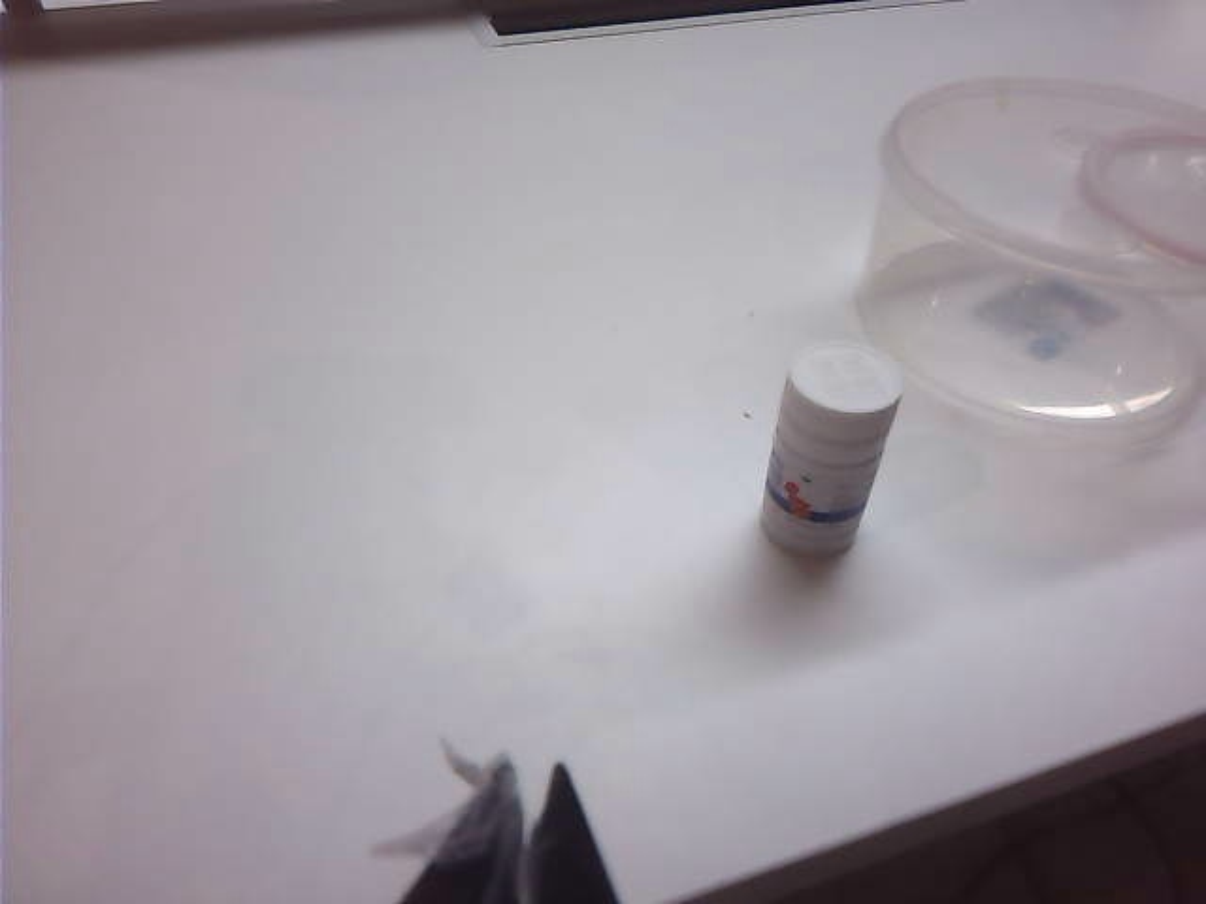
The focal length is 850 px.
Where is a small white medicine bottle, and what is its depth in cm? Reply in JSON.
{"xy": [830, 447], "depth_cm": 24.0}
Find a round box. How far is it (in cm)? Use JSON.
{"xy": [1035, 255], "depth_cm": 28.5}
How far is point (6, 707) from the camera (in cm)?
22.9
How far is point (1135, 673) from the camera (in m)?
0.246
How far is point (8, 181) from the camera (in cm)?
42.9
